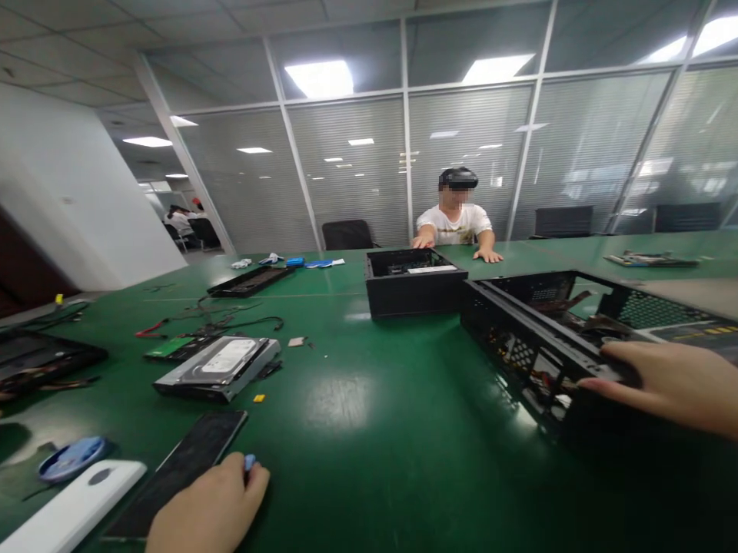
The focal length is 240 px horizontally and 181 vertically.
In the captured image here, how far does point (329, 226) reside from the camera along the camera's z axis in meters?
2.517

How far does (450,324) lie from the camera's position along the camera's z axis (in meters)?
0.609

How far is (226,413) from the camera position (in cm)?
40.6

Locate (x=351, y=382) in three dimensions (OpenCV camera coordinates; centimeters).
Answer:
(-3.3, 27.2, 45.2)

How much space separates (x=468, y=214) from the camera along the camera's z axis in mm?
1522

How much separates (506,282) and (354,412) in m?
0.487

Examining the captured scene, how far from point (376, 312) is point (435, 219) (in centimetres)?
103.1

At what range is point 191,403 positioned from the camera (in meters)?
0.429

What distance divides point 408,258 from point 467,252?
32.47 inches

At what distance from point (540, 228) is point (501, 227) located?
455mm

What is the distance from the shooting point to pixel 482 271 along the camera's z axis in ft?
5.359

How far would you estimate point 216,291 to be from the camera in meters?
1.001

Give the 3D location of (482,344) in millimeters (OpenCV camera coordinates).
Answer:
(257, 204, 519)

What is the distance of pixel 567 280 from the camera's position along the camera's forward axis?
579mm

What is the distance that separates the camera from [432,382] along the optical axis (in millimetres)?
424

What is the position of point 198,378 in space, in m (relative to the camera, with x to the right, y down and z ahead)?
(-0.310, 0.247, 0.444)

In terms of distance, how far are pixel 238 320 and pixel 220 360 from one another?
0.325 meters

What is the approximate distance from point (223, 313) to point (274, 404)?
21.45 inches
